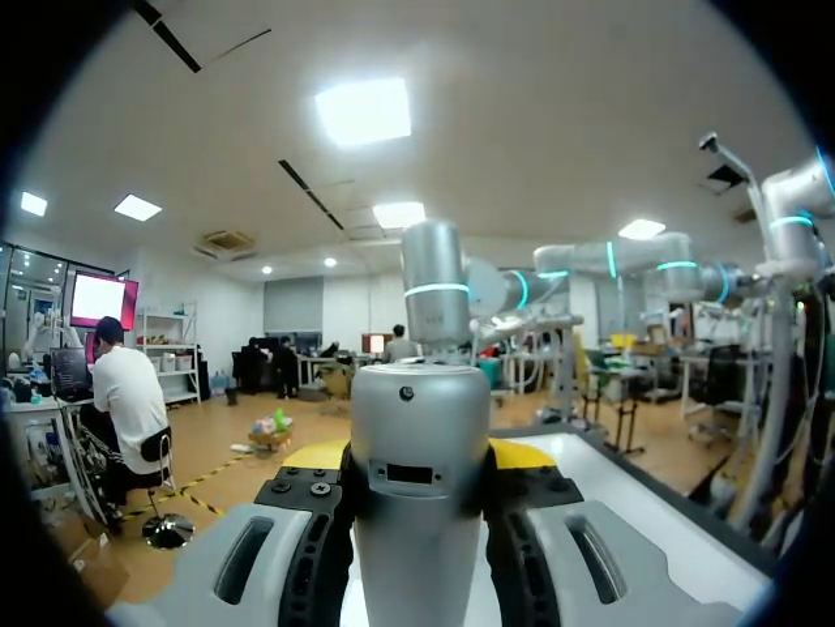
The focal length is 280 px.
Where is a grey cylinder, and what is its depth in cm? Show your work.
Pixel: (433, 261)
Endpoints: (430, 221), (440, 346)
Size in the image = √((440 − 430)² + (346 − 221)²) = 125 px
True size ≈ 19.0 cm
Depth = focal length × true size ÷ size in the image = 280 × 19.0 ÷ 125 = 42.6 cm
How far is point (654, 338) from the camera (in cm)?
315.3
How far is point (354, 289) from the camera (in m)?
5.300
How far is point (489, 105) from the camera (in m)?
1.452
